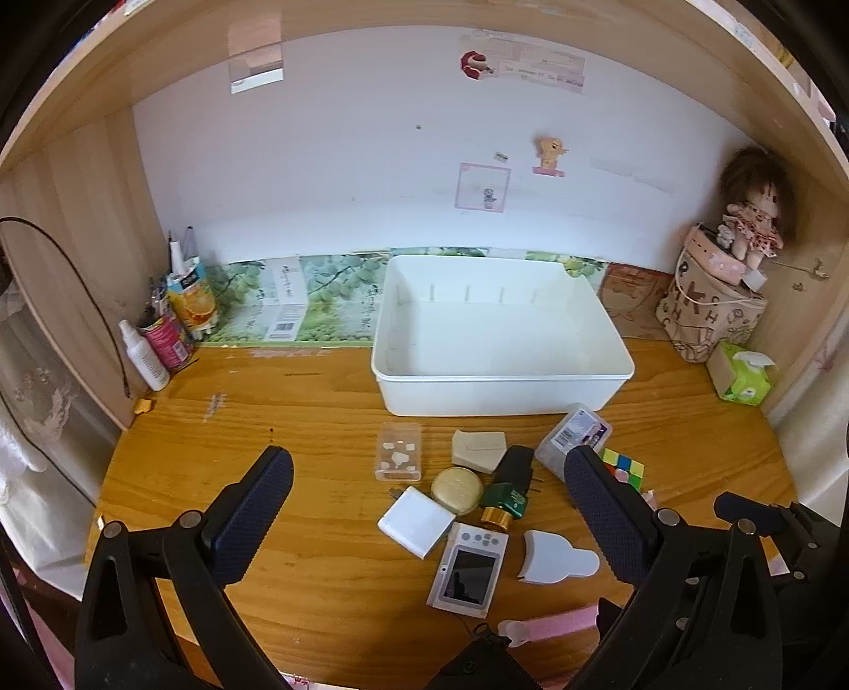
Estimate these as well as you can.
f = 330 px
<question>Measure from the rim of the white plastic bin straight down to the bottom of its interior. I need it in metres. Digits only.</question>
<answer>0.081</answer>
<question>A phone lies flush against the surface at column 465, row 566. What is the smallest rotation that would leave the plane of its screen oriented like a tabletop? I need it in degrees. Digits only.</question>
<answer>1</answer>
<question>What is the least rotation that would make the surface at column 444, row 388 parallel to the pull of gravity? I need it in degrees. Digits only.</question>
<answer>5</answer>
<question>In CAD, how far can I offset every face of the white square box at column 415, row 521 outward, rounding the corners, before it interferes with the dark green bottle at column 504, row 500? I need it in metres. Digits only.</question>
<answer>0.025</answer>
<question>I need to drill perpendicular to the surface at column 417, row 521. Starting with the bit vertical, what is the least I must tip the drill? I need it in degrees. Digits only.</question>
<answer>1</answer>
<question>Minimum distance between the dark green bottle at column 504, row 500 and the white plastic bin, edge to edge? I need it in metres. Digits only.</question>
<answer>0.045</answer>
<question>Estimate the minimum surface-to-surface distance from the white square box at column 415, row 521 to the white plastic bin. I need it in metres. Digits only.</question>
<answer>0.093</answer>
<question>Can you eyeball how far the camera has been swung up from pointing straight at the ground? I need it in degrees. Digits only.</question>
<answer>45</answer>
